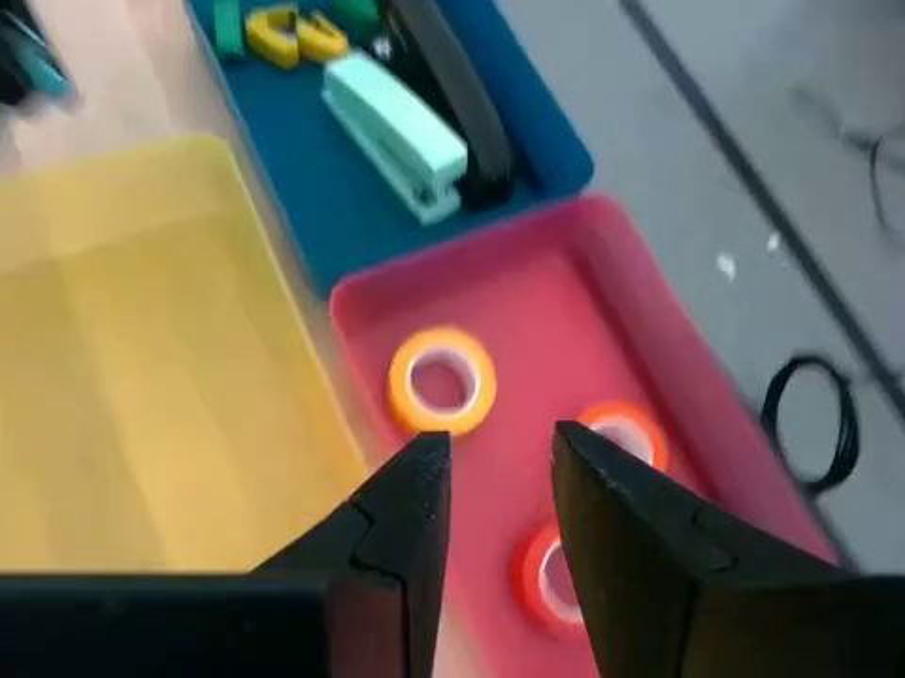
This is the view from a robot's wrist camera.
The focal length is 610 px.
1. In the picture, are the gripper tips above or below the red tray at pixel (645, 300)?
Below.
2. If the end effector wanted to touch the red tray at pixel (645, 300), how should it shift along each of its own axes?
Right 11.3cm, then down 4.9cm, then forward 25.8cm.
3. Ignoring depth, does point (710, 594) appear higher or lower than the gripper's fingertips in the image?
Lower.
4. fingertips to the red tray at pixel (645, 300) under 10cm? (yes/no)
No.
